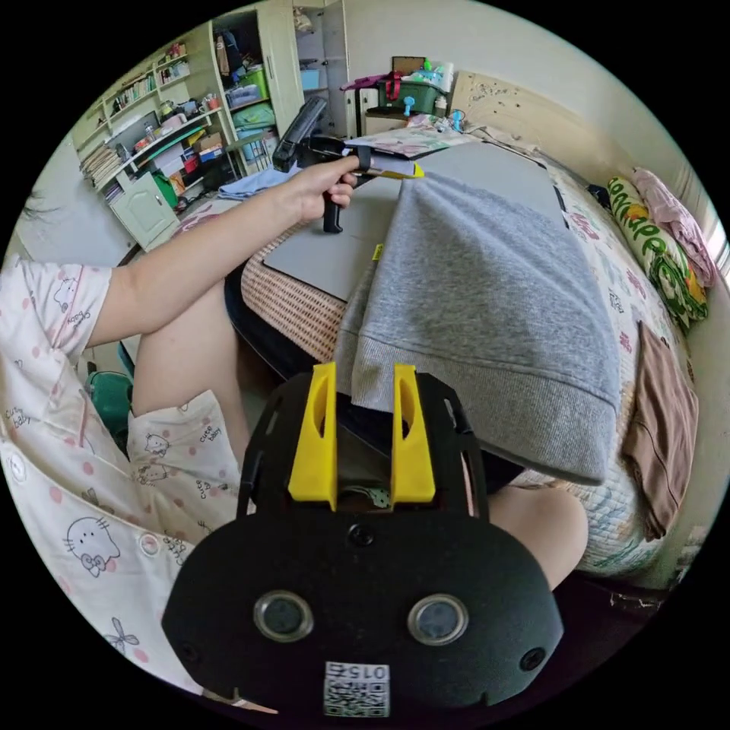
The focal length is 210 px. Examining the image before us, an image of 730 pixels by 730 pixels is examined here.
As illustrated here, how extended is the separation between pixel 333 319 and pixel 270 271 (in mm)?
134

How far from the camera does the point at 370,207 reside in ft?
1.08

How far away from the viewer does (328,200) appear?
25.3cm

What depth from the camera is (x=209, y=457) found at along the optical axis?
0.727 feet

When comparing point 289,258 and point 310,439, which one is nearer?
point 310,439

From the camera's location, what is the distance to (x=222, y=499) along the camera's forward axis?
0.627 feet

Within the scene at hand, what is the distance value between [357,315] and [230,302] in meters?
0.22

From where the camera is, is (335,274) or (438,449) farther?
(335,274)

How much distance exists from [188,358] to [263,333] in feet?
0.40

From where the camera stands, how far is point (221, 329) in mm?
289

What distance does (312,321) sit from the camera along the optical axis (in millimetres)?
261

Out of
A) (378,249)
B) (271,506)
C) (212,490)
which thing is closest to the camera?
(271,506)

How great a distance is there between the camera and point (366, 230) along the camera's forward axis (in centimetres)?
30.1

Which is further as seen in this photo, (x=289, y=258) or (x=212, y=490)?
(x=289, y=258)

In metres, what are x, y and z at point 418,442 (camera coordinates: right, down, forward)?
(0.019, 0.025, 0.075)

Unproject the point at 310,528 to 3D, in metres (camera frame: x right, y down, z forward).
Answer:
(-0.014, 0.040, 0.046)

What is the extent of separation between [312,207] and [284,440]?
0.31 metres

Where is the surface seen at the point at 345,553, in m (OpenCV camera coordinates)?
(-0.005, 0.043, 0.041)

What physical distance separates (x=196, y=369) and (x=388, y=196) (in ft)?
1.50

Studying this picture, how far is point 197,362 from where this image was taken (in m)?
0.26

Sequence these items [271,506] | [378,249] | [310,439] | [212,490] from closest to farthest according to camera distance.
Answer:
[271,506] < [310,439] < [212,490] < [378,249]

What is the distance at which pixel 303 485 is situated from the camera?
0.06m
